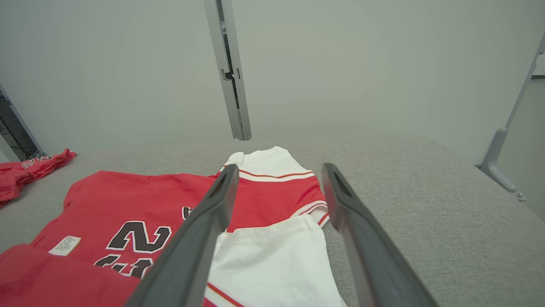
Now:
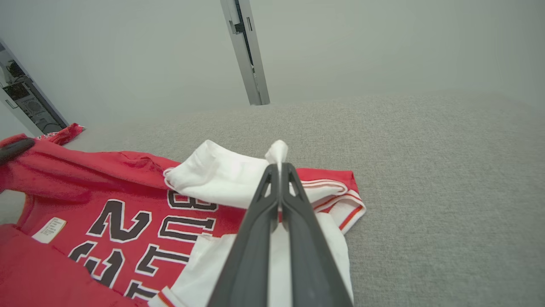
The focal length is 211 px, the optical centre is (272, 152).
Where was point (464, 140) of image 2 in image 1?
[397, 170]
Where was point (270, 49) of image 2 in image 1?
[254, 95]
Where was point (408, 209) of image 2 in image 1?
hidden
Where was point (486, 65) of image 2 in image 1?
[420, 116]
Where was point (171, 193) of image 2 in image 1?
[186, 210]
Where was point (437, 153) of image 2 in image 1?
[379, 178]
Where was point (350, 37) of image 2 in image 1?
[318, 90]
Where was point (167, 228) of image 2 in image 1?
hidden
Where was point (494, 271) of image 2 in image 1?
[413, 247]
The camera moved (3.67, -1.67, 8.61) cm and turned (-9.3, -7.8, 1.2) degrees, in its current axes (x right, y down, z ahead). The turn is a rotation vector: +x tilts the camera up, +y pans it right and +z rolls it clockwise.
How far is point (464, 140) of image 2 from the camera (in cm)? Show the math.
In image 1: (397, 170)
Lens distortion: too large to triangulate
Estimated depth ≈ 23.9 cm
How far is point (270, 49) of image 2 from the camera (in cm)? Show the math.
In image 1: (254, 95)
Lens distortion: small
Without the rotation = (254, 95) rotated by (9.3, 7.8, -1.2) degrees = (281, 57)
Parallax in x = 281 - 270 = 11 px
Pixels from centre = 281 - 272 = 9 px
Depth = (focal length × move right - pixels from centre × move ahead) / parallax = (211 × 3.67 - 9 × 8.61) / 11 = (774.37 - 77.49) / 11 = 696.88 / 11 = 63.4 cm
